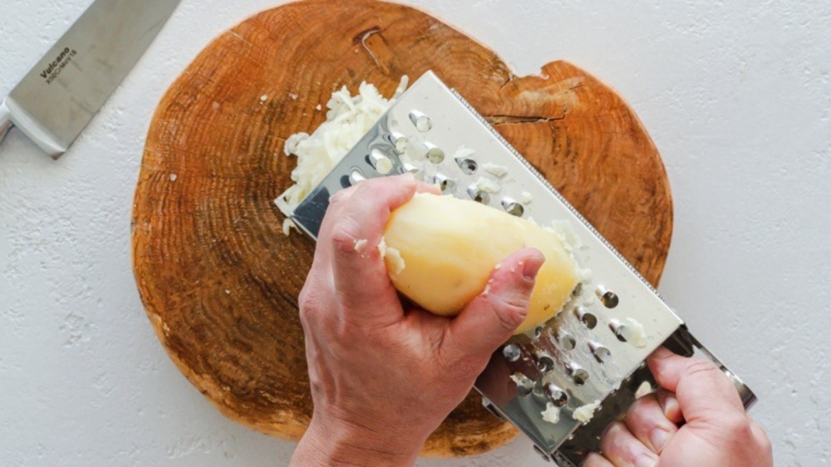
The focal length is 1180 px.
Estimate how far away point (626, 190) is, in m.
0.645
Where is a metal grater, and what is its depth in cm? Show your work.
Pixel: (583, 324)
Endpoints: (390, 108), (626, 407)
Span in pixels = √((626 − 390)² + (407 − 108)²) = 381 px
Real span ≈ 18.9 cm
Distance from the camera = focal length × real span / span in pixels = 1180 × 18.9 / 381 = 58.5 cm
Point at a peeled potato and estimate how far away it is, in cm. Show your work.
Pixel: (470, 255)
Endpoints: (384, 237), (578, 278)
Span in pixels = √((578 − 384)² + (278 − 237)²) = 198 px
Real span ≈ 9.0 cm
Distance from the camera = focal length × real span / span in pixels = 1180 × 9.0 / 198 = 53.6 cm
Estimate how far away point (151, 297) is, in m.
0.639
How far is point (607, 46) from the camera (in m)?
0.702
